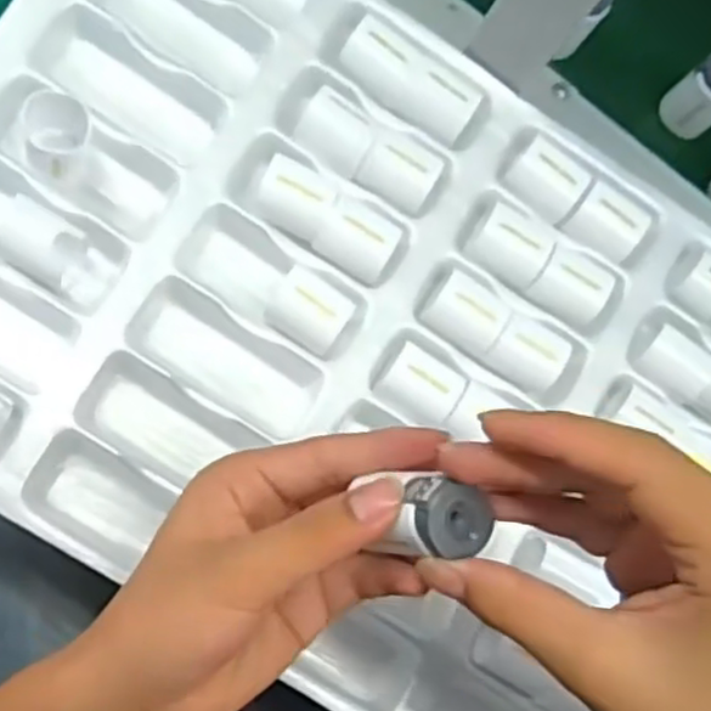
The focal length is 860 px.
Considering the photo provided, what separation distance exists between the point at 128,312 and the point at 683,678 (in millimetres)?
277

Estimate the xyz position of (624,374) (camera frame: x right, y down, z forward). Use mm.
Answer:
(135, 13, 457)

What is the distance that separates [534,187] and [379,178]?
0.266ft

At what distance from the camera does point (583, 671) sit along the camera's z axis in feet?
0.868

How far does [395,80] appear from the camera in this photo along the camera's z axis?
461mm

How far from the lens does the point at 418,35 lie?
18.21 inches

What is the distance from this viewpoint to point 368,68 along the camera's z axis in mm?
460

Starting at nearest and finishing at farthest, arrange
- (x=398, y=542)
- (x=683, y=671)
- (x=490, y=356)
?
(x=683, y=671), (x=398, y=542), (x=490, y=356)

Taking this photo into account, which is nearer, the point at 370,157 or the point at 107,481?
the point at 107,481

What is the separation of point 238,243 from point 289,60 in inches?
3.65

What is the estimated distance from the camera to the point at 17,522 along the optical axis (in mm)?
368

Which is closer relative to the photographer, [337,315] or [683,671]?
[683,671]

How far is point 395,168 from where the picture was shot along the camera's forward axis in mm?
445

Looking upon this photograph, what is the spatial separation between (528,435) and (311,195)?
20.2 centimetres

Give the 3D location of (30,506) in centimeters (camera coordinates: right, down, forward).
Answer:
(-14.7, 6.8, 37.1)

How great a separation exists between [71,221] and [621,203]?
0.898 ft

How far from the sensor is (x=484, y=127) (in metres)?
0.474

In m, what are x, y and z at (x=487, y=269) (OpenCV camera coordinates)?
(0.065, -0.040, 0.455)

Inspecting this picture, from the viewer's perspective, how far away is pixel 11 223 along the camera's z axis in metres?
0.385

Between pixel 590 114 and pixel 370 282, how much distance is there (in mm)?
167

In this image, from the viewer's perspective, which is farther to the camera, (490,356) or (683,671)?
(490,356)

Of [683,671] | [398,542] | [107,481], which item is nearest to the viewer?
[683,671]

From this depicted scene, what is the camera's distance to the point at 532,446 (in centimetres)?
26.2
